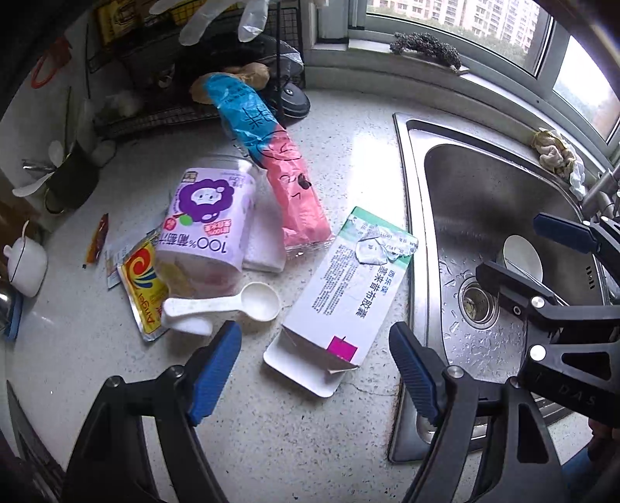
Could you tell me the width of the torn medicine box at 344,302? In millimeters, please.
I'd put it at 54 millimeters.

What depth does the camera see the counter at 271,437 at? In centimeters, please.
12.8 centimeters.

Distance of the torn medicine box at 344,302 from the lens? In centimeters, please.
Close to 14.6 centimeters.

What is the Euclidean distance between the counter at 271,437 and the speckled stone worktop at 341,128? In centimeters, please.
Just about 32.7 centimeters.

